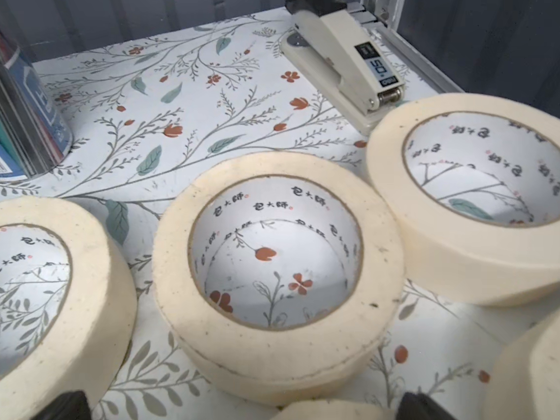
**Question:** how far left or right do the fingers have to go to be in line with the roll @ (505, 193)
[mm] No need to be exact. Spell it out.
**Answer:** One hundred sixty-one millimetres to the right.

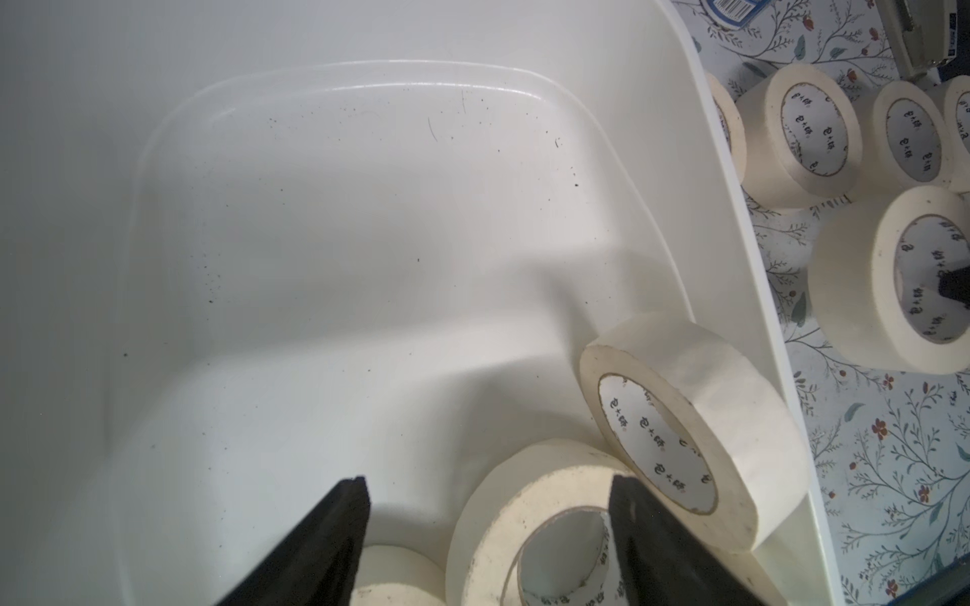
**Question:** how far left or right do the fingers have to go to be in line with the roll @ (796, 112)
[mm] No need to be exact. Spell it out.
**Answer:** Two hundred ninety-eight millimetres to the right.

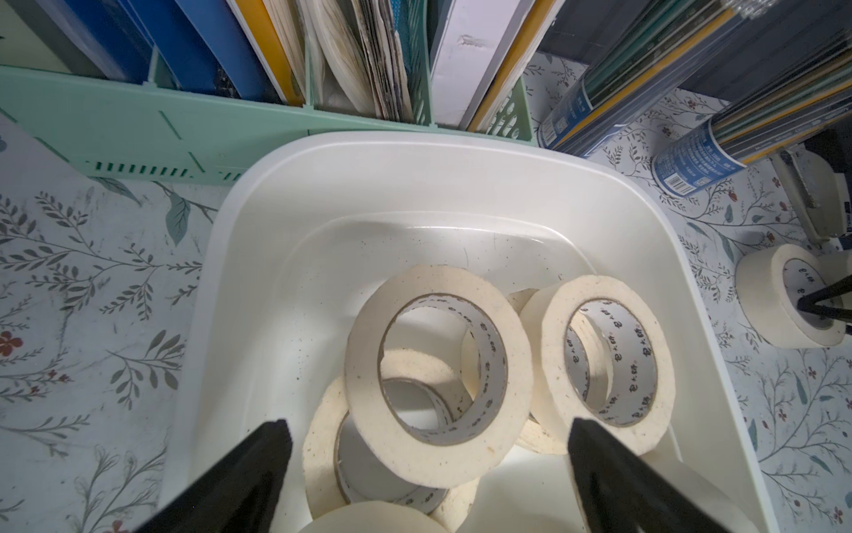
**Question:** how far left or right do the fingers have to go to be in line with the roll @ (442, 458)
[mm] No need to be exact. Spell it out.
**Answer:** Nine millimetres to the right.

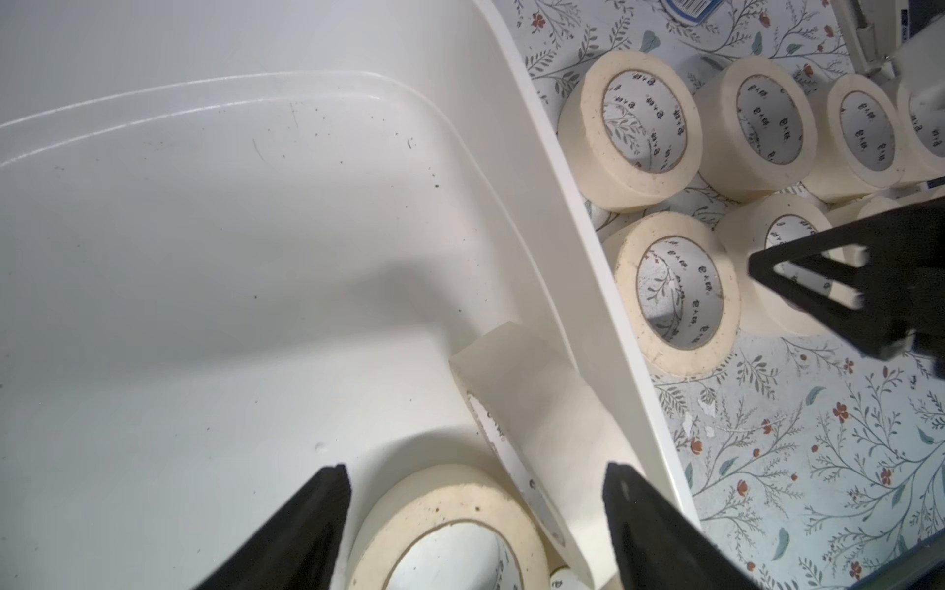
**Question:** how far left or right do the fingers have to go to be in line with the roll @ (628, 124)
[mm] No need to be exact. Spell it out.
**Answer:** One hundred forty millimetres to the right.

